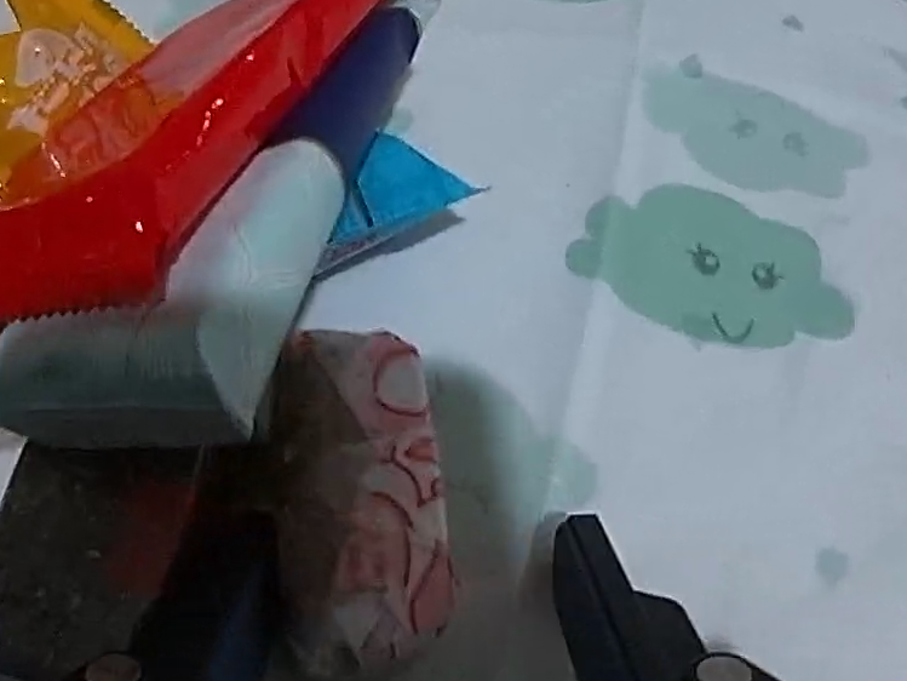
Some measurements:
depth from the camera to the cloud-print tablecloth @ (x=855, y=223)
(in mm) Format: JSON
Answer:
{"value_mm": 164}
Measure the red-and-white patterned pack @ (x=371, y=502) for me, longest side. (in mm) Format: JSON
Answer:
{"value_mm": 51}
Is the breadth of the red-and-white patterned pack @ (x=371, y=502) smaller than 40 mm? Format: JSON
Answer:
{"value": true}
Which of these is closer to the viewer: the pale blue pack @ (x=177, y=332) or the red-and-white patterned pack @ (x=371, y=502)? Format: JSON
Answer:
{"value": "pale blue pack"}
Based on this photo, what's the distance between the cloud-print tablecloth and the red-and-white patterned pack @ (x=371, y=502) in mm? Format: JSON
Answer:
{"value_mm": 142}
